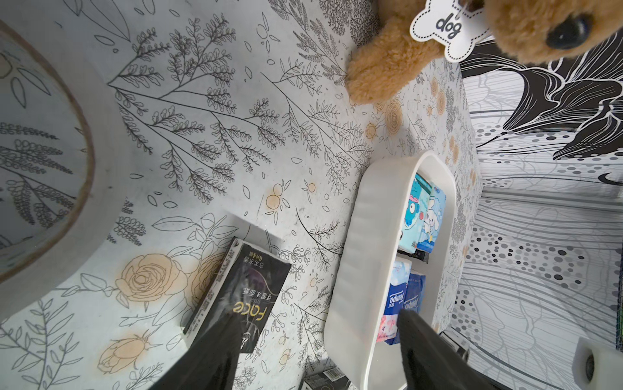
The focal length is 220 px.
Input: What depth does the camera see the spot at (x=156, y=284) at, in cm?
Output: About 12.9cm.
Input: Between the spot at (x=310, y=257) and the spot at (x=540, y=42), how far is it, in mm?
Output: 210mm or so.
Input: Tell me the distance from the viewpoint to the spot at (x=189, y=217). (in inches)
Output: Depth: 5.4in.
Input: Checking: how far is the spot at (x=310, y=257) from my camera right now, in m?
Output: 0.215m.
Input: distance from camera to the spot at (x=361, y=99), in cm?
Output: Maybe 21.6cm.
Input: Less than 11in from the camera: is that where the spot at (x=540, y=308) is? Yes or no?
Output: No
